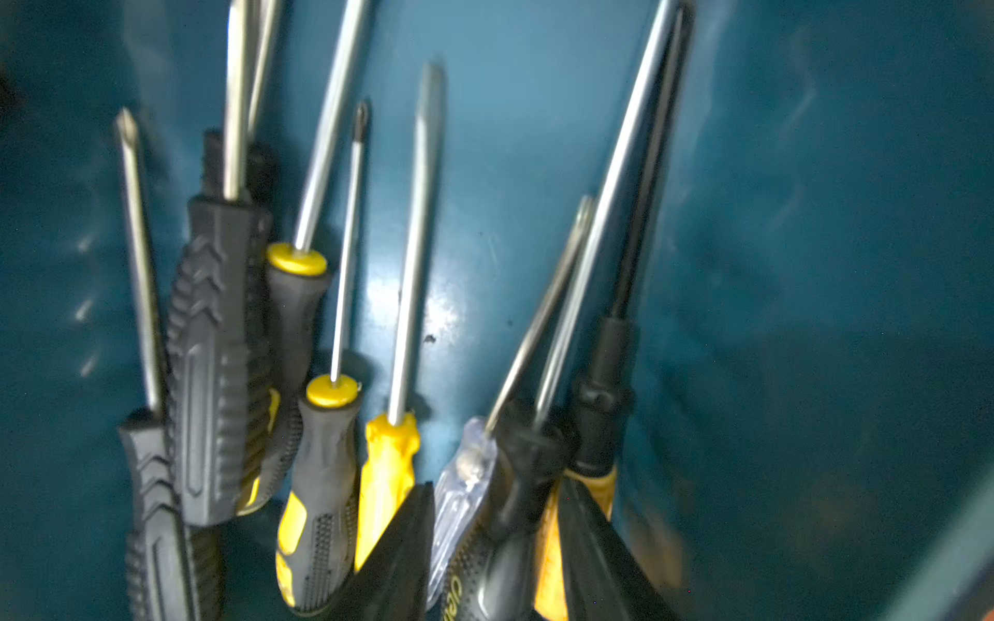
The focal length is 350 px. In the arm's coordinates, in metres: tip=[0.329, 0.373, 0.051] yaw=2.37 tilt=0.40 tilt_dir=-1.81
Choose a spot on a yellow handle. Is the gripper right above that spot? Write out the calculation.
Yellow handle: at (387, 472)
Spot straight below the gripper: (498, 489)
Error right in the image ≈ -0.038 m
Error up in the image ≈ -0.002 m
Image right, in the arm's axes = (cos(yaw), sin(yaw)) = (cos(2.37), sin(2.37)) = (-0.717, 0.697)
Image up, in the arm's axes = (-sin(yaw), cos(yaw)) = (-0.697, -0.717)
Move = error right × image right + error up × image up = -0.038 × (-0.717, 0.697) + (-0.002) × (-0.697, -0.717) = (0.029, -0.025) m
New position = tip + move = (0.329, 0.373) + (0.029, -0.025) = (0.358, 0.348) m
Distance to move = √(0.029² + (-0.025)²) = 0.038 m
Lined up (within 0.02 m)? 0.038 ≥ 0.02, so no
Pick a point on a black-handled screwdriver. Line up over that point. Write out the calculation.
Black-handled screwdriver: at (511, 516)
Spot straight below the gripper: (498, 489)
Error right in the image ≈ 0.004 m
Error up in the image ≈ -0.006 m
Image right, in the arm's axes = (cos(yaw), sin(yaw)) = (cos(2.37), sin(2.37)) = (-0.717, 0.697)
Image up, in the arm's axes = (-sin(yaw), cos(yaw)) = (-0.697, -0.717)
Move = error right × image right + error up × image up = 0.004 × (-0.717, 0.697) + (-0.006) × (-0.697, -0.717) = (0.001, 0.007) m
New position = tip + move = (0.329, 0.373) + (0.001, 0.007) = (0.330, 0.380) m
Distance to move = √(0.001² + 0.007²) = 0.007 m
Lined up already (within 0.02 m)? 0.007 < 0.02, so yes
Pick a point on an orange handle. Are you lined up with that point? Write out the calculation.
Orange handle: at (546, 564)
Spot straight below the gripper: (498, 489)
Error right in the image ≈ 0.015 m
Error up in the image ≈ -0.022 m
Image right, in the arm's axes = (cos(yaw), sin(yaw)) = (cos(2.37), sin(2.37)) = (-0.717, 0.697)
Image up, in the arm's axes = (-sin(yaw), cos(yaw)) = (-0.697, -0.717)
Move = error right × image right + error up × image up = 0.015 × (-0.717, 0.697) + (-0.022) × (-0.697, -0.717) = (0.005, 0.026) m
New position = tip + move = (0.329, 0.373) + (0.005, 0.026) = (0.334, 0.399) m
Distance to move = √(0.005² + 0.026²) = 0.026 m
Lined up (within 0.02 m)? 0.026 ≥ 0.02, so no
